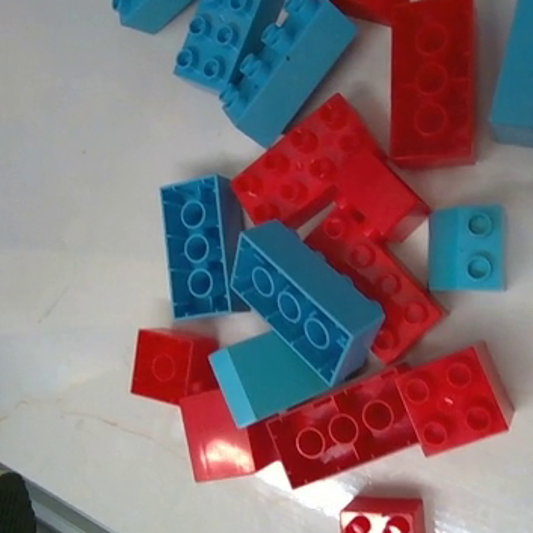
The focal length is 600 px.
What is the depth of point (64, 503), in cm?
33.2
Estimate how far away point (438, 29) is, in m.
0.233
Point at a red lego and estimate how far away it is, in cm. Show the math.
Position in the image: (435, 35)
Opposite edges: (391, 80), (474, 80)
Size in pixels = 474 − 391 = 83 px
Actual size ≈ 3.3 cm
Depth = focal length × actual size ÷ size in pixels = 600 × 3.3 ÷ 83 = 23.9 cm
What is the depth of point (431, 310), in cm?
23.4
